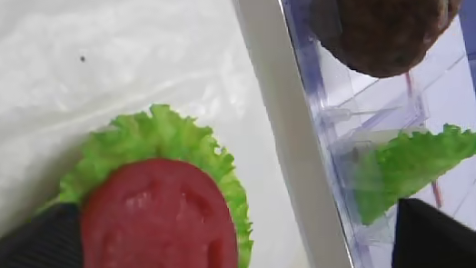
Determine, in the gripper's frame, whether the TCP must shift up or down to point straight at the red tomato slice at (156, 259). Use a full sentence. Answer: To aim directly at the red tomato slice at (156, 259), the end effector must shift, in its own frame, down.
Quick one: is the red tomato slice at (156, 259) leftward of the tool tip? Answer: Yes.
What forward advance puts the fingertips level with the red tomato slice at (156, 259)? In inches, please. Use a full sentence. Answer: Ignoring sideways offset, the red tomato slice at (156, 259) is ahead of the fingertips along the gripper's pointing direction by 1.8 in.
